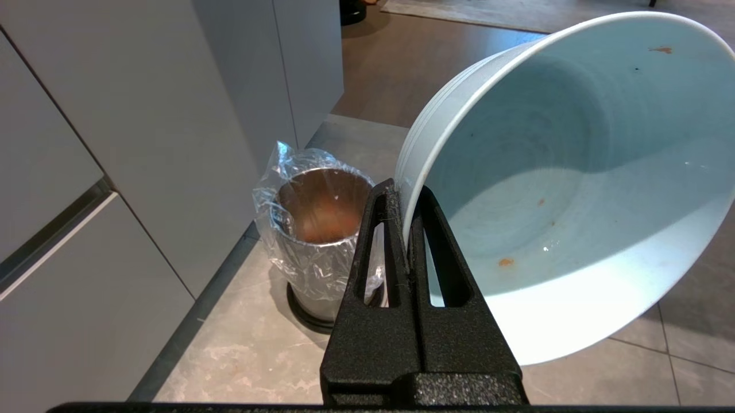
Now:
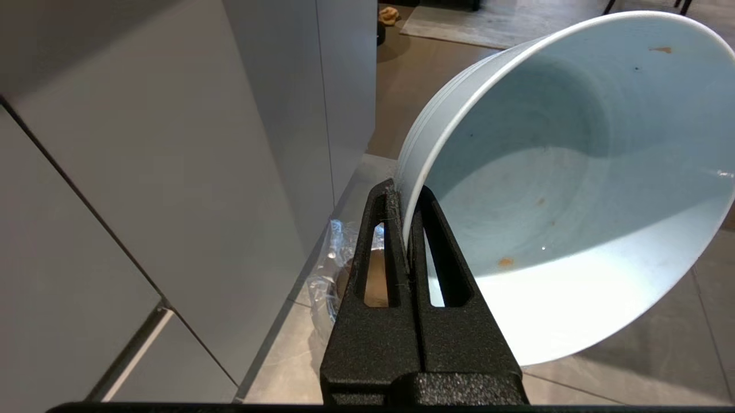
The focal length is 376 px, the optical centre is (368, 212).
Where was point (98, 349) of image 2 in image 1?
[39, 199]
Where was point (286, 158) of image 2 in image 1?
[237, 84]
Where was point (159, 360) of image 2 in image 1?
[104, 236]
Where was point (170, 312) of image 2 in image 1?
[114, 194]
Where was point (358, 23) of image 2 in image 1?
out of view
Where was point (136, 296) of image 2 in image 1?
[77, 163]
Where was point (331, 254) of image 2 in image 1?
[275, 169]
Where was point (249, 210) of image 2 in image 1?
[197, 122]
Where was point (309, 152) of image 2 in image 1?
[263, 86]
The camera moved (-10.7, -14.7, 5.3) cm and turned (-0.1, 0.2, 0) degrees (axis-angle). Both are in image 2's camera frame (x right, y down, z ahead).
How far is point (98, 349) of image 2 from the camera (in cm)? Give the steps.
In image 1: (39, 199)
Lens distortion: small
With the camera's turn undone = (39, 199) rotated by (0.1, -0.2, 0) degrees = (37, 198)
Parallax in y = 198 − 349 = -151 px
Pixels from centre = 198 − 212 = -14 px
Depth = (focal length × move down − pixels from centre × move ahead) / parallax = (376 × (-14.7) − (-14) × 5.3) / (-151) = (-5527.2 − (-74.2)) / (-151) = -5453 / (-151) = 36.1 cm
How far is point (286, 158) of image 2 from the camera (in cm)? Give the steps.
In image 1: (237, 84)
Lens distortion: small
With the camera's turn undone = (237, 84) rotated by (0.1, -0.2, 0) degrees = (235, 83)
Parallax in y = 83 − 158 = -75 px
Pixels from centre = 83 − 212 = -129 px
Depth = (focal length × move down − pixels from centre × move ahead) / parallax = (376 × (-14.7) − (-129) × 5.3) / (-75) = (-5527.2 − (-683.7)) / (-75) = -4843.5 / (-75) = 64.6 cm
